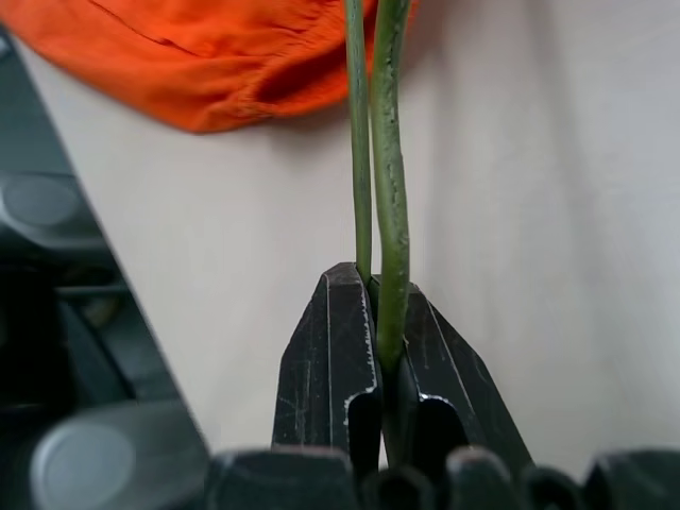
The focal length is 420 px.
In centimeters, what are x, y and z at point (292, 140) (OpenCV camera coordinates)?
(-1.8, -4.7, 17.8)

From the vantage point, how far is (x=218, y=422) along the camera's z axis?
0.16 meters

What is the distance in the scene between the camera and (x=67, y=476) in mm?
292

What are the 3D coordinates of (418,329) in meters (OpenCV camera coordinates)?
(0.013, 0.013, 0.068)

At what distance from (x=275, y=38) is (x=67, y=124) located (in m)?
0.12

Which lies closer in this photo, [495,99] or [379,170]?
[379,170]

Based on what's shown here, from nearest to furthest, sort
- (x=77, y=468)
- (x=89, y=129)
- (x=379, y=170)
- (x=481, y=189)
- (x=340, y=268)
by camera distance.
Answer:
(x=379, y=170) < (x=340, y=268) < (x=481, y=189) < (x=89, y=129) < (x=77, y=468)

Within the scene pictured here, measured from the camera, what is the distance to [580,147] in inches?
6.05

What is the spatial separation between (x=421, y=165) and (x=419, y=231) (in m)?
0.03

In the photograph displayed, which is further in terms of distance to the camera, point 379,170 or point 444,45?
point 444,45

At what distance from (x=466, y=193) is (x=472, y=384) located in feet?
0.36

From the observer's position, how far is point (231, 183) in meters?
0.18

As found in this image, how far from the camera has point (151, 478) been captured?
309mm

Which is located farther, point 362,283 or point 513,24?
point 513,24

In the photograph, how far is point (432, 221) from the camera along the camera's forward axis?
0.16 meters

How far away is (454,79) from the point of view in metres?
0.17

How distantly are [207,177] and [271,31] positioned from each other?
0.226 feet

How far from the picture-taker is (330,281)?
7.9cm

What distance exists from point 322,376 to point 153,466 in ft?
1.05

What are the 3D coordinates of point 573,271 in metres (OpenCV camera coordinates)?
(0.082, 0.007, 0.144)

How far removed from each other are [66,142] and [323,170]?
0.14 metres

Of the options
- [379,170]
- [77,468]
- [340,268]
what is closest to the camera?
[379,170]

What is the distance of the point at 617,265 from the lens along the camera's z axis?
14.2cm
